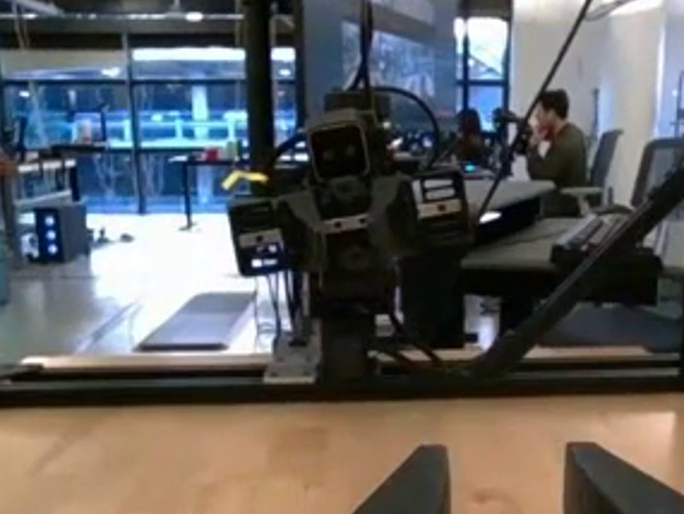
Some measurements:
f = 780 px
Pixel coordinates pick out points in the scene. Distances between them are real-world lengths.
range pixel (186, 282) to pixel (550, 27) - 2.81 m
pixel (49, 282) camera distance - 5.07 m
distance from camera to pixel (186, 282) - 4.87 m
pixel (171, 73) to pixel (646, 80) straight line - 3.01 m
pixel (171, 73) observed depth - 5.35 m
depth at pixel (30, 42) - 5.50 m
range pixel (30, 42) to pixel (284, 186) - 5.42 m
